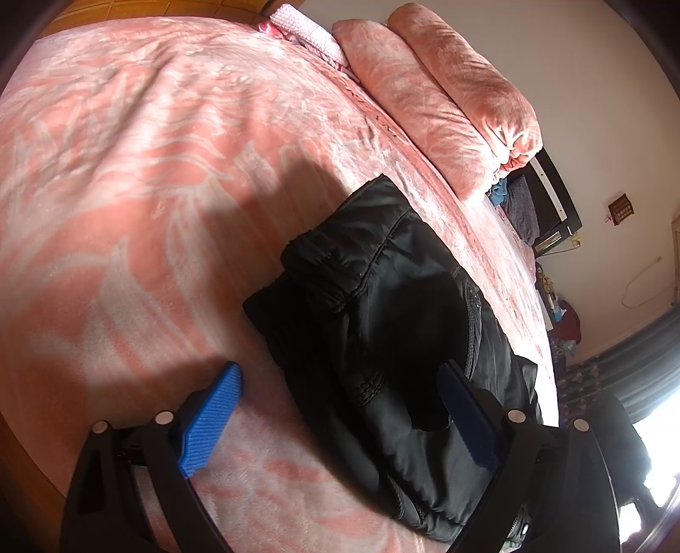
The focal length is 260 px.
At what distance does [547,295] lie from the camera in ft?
5.128

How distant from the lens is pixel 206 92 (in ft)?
0.540

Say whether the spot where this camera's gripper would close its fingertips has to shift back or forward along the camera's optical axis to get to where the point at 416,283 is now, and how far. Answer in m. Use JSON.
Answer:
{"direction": "forward", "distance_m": 0.032}

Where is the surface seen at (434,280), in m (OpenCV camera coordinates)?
(0.064, -0.006, 0.170)

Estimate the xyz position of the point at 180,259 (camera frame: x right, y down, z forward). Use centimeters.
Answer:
(-7.7, -1.4, 10.9)

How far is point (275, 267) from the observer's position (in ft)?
0.474

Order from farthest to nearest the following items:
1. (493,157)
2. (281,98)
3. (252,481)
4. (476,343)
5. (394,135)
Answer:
(493,157) > (394,135) > (281,98) > (476,343) > (252,481)

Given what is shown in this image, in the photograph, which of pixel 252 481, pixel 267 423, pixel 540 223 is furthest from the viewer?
pixel 540 223

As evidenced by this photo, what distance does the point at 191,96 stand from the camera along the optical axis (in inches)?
5.94

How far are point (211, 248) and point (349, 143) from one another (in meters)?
0.251

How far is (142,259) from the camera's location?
0.312 feet

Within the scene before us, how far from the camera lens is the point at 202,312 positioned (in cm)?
10.7

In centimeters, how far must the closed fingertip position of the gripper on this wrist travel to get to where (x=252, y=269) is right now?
6.5

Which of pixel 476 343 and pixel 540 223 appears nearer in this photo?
pixel 476 343

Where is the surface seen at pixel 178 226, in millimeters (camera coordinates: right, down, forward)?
(-84, -32, 114)

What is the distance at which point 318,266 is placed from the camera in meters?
0.114

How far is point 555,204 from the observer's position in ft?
4.576

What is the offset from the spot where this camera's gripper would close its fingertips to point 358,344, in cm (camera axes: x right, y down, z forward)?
(0.8, -1.1, -2.1)

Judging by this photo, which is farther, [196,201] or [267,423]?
[196,201]

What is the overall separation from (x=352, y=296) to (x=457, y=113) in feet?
2.181

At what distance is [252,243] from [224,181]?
0.050 metres

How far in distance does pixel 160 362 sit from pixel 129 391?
1.9cm

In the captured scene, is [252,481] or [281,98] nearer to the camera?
[252,481]

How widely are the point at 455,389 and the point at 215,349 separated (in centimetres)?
10.2

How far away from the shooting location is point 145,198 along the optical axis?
0.105 metres

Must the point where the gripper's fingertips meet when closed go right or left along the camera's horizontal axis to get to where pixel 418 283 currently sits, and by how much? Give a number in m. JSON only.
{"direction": "right", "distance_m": 0.051}

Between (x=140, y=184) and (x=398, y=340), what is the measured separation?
0.167 meters
